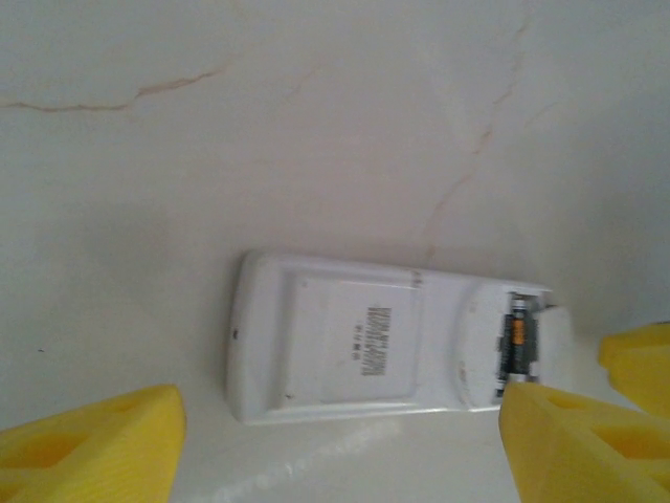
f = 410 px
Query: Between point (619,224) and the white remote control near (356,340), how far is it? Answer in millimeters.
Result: 195 millimeters.
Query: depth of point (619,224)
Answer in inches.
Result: 9.5 inches.
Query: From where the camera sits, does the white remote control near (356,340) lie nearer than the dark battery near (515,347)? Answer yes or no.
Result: Yes.
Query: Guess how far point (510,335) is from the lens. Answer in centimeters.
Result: 17.3 centimeters.
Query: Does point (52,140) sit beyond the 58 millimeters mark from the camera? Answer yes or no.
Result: Yes.
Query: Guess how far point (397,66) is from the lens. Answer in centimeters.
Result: 16.5 centimeters.
